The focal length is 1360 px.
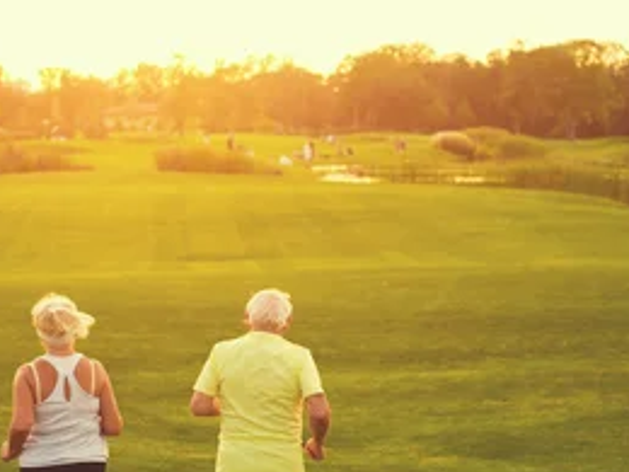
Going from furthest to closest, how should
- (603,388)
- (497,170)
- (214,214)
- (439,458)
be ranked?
(497,170)
(214,214)
(603,388)
(439,458)

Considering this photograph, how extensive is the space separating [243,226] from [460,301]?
16.7m

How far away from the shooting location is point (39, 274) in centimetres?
3422

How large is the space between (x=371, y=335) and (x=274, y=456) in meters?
15.5

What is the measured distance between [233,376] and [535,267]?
24.2 metres

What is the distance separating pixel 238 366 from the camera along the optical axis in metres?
8.70

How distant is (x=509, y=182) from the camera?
7115 cm

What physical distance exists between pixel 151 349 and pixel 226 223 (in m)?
20.9

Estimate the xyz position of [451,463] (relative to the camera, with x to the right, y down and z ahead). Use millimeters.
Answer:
(1544, 2566, 15304)

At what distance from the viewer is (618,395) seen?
19.2 meters

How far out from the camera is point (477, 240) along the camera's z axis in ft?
130

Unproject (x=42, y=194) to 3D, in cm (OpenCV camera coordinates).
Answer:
(-1049, -159, 5238)

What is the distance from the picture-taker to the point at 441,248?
3885 centimetres

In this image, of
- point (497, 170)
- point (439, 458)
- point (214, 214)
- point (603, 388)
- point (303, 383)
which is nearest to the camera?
point (303, 383)

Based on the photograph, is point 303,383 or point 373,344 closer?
point 303,383

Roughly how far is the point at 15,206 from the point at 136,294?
68.4 feet

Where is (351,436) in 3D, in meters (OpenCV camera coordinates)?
(0.47, 2.50, 16.88)

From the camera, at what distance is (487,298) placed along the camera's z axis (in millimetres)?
27438

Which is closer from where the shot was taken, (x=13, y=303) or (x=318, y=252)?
(x=13, y=303)

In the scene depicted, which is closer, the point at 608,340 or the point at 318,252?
the point at 608,340

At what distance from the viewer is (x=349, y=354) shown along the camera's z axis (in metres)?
22.8

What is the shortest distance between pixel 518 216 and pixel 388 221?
4.36 metres

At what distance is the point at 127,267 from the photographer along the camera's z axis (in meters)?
35.6
